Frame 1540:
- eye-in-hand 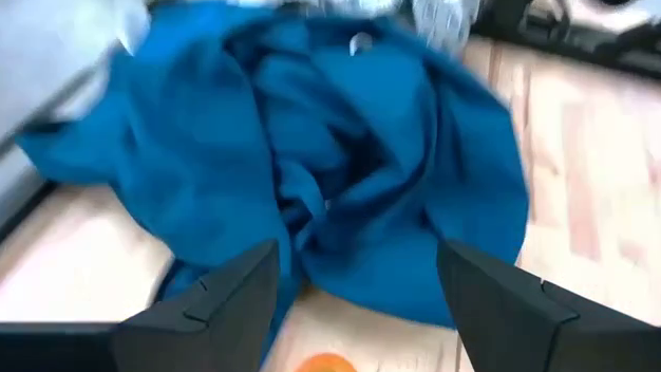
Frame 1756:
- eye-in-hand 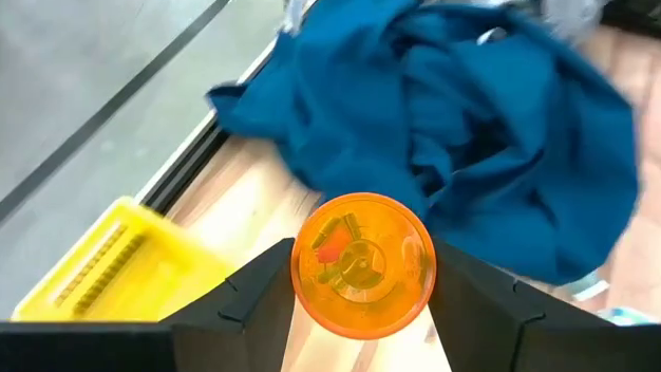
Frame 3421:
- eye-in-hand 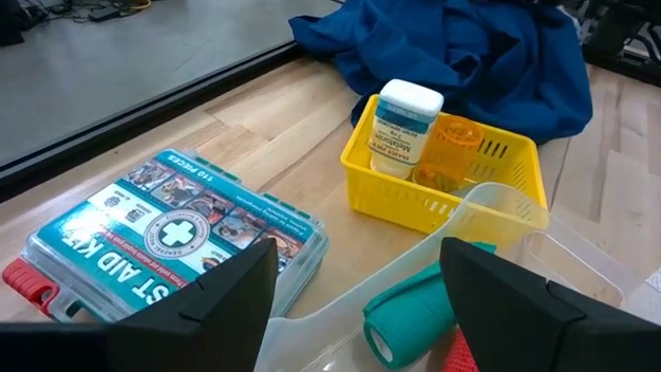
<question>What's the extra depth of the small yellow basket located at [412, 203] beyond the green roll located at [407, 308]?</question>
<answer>It's 2 in deeper.</answer>
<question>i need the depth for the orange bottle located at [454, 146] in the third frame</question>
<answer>Roughly 12 in from the viewpoint.</answer>
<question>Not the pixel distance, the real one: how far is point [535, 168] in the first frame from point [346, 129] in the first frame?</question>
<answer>Close to 9 in.</answer>
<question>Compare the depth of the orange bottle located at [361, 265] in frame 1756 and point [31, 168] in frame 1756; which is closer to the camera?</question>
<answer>Looks like the orange bottle located at [361, 265] in frame 1756.</answer>
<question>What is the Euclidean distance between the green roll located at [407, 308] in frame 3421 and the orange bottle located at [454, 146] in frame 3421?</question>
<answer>Looks like 6 in.</answer>
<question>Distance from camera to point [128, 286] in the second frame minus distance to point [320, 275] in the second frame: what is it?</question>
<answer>Around 9 in, I think.</answer>
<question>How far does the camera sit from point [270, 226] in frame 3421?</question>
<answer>8 in, roughly.</answer>
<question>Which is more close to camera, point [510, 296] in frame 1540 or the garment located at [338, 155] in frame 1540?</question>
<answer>Point [510, 296] in frame 1540 is the nearer one.</answer>
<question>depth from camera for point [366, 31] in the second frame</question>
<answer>About 12 in from the camera.</answer>
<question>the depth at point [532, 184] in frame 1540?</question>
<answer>Estimated at 14 in.</answer>
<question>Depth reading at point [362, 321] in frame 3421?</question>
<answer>Somewhere near 9 in.</answer>
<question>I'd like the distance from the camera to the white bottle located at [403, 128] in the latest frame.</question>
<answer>It's about 11 in away.</answer>
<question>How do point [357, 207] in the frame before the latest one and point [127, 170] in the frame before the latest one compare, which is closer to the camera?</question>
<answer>Point [357, 207] in the frame before the latest one is in front.</answer>
